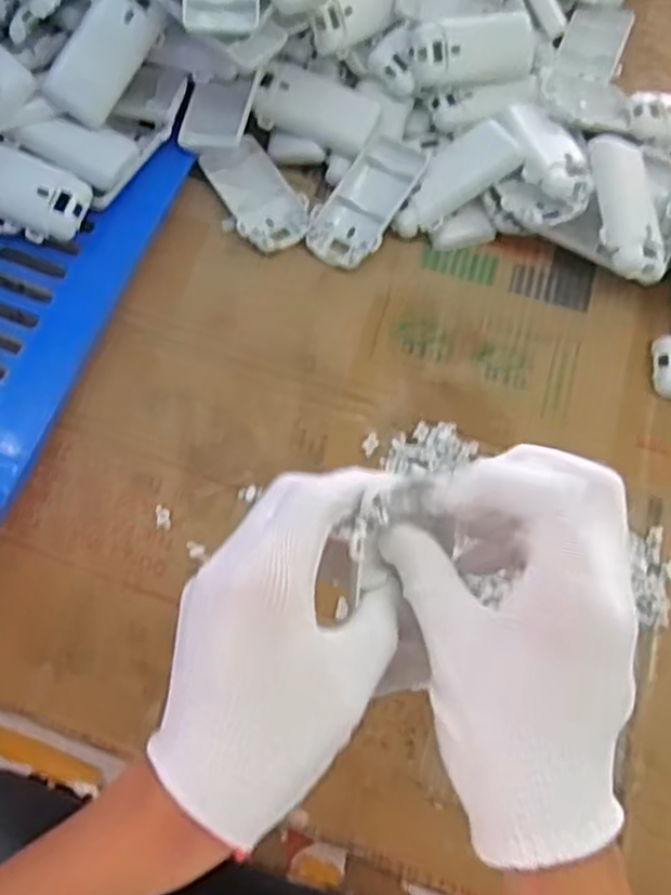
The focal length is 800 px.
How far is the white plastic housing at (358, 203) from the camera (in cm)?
55.2
